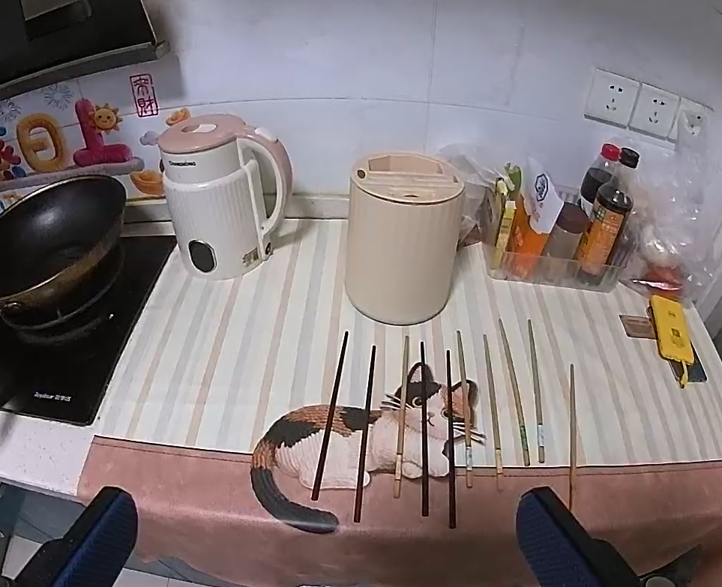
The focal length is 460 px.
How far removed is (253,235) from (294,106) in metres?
0.223

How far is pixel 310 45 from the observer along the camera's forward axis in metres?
0.620

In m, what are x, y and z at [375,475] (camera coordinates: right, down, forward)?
(0.019, 0.201, 0.482)

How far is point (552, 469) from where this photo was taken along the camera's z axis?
491mm

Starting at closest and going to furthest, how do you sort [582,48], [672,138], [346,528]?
[346,528]
[582,48]
[672,138]

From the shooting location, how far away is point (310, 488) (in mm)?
467

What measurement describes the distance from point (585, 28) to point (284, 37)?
458 mm

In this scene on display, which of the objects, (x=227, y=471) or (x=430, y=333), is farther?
(x=430, y=333)

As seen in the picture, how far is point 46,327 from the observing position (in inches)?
21.87

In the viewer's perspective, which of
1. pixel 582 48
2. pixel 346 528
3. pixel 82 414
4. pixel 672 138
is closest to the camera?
pixel 346 528

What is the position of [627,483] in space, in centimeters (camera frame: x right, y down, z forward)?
(34.5, 22.6, 47.4)

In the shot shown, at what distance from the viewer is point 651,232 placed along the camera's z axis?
65.5 cm

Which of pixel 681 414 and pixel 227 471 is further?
pixel 681 414

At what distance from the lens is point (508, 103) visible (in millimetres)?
674

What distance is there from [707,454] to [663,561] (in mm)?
175

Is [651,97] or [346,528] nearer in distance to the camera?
[346,528]

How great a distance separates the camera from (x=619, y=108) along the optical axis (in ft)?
2.115

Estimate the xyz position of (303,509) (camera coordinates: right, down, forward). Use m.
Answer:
(-0.060, 0.229, 0.448)

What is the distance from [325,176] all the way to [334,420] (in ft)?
1.444

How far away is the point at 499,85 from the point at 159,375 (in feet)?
2.184

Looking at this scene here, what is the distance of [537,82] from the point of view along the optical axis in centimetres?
64.2

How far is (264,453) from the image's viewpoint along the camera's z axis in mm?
496

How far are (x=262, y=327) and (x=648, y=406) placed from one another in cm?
57.6
